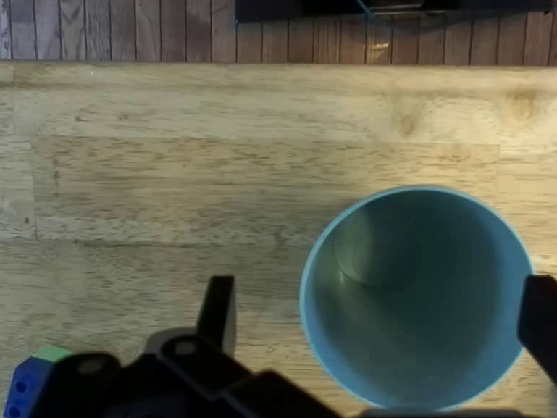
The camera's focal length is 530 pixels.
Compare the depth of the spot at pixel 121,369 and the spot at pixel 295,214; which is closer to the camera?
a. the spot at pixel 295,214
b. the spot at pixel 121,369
b.
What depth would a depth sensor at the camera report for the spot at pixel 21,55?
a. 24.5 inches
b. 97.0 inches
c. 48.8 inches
c.
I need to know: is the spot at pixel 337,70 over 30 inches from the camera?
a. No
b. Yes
a.
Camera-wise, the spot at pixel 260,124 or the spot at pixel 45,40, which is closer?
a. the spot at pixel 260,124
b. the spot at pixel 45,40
a.
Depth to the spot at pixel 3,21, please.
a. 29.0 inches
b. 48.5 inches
b.
